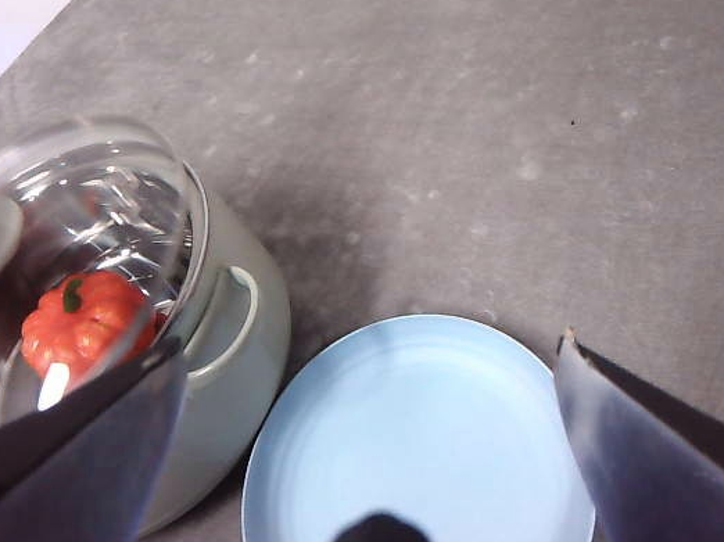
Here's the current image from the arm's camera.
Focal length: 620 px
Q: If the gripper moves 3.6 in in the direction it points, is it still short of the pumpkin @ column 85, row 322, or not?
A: yes
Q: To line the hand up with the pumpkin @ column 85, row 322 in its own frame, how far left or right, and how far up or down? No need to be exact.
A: 17 cm to the left, then 12 cm down
